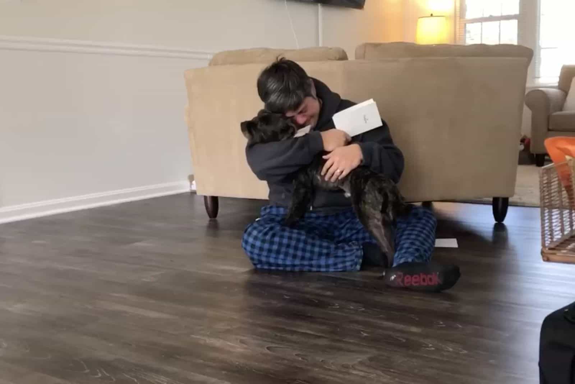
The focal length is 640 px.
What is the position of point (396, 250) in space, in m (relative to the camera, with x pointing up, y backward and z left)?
(-0.18, -1.92, -0.33)

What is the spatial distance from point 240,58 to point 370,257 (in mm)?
1233

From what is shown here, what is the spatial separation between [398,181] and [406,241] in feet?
0.89

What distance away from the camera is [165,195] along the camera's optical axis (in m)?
3.92

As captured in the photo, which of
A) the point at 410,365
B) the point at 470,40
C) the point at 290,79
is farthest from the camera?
the point at 470,40

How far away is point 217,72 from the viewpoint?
2.81 meters

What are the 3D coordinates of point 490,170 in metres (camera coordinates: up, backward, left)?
(0.09, -2.61, -0.83)

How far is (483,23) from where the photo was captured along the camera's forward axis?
6258mm

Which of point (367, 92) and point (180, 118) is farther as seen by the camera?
point (180, 118)

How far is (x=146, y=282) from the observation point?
196cm

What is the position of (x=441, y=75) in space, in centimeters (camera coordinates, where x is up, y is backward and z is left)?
(46, -251, -60)

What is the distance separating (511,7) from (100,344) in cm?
566

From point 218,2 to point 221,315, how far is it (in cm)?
312

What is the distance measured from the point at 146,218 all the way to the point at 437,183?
139cm

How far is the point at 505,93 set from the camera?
2.58 metres

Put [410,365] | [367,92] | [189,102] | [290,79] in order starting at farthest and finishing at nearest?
[189,102], [367,92], [290,79], [410,365]

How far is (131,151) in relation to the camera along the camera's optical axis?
3791 mm

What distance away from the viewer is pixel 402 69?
8.19ft

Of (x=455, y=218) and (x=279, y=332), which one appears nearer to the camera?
(x=279, y=332)

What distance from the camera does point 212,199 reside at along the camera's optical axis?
3006mm

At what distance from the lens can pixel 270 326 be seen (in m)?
1.52

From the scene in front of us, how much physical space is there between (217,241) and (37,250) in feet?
2.26

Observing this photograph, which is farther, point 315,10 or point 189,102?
point 315,10
